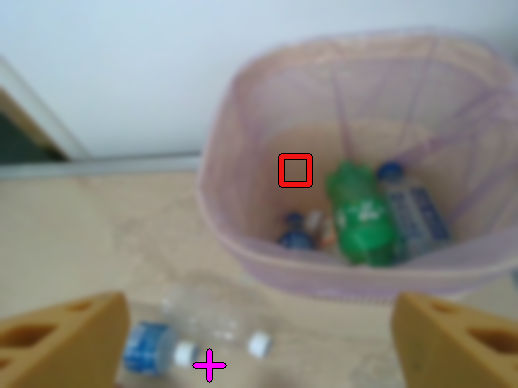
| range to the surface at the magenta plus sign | 447 millimeters |
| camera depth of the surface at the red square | 468 millimeters |
